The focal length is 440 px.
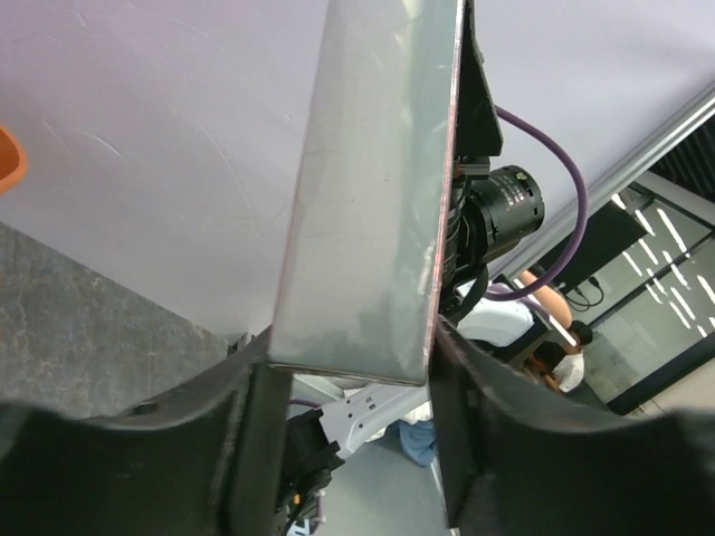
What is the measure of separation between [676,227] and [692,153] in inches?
33.70

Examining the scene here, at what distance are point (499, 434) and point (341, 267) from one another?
5.3 cm

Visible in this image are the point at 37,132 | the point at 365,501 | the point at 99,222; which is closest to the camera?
the point at 37,132

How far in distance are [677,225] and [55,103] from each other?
17.220 feet

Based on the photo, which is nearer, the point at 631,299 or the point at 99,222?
the point at 99,222

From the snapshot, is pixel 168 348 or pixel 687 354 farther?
pixel 687 354

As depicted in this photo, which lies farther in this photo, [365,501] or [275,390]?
[365,501]

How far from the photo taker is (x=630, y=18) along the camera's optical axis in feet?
2.116

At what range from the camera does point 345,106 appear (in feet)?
0.372

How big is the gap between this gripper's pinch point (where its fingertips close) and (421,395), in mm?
430

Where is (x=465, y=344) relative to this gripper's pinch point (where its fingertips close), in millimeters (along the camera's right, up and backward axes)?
(28, -1, 37)

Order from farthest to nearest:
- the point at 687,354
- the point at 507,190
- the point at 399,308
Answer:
the point at 687,354 > the point at 507,190 > the point at 399,308

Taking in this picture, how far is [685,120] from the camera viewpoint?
726mm

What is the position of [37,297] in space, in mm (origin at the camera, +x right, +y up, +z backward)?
(-424, -36, -563)

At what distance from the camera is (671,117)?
0.742 meters

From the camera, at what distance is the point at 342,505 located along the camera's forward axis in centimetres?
70.5

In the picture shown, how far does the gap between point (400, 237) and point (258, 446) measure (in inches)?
2.25

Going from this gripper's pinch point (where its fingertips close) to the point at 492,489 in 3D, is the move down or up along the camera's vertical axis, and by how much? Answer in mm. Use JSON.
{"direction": "down", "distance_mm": 17}

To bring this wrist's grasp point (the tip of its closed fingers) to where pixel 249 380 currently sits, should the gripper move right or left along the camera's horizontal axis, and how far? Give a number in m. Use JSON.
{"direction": "left", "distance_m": 0.022}

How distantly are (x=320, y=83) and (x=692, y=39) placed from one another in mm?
832

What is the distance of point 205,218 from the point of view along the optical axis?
2.291ft

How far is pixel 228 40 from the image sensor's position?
57.6 centimetres

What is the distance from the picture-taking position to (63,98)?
57.6 cm

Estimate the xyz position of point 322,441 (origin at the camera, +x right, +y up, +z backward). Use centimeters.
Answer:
(-5.1, -21.1, -53.6)

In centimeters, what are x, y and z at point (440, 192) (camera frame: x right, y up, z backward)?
(1.9, 1.9, -10.8)

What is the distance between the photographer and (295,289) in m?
0.104

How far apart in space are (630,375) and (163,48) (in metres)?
4.466
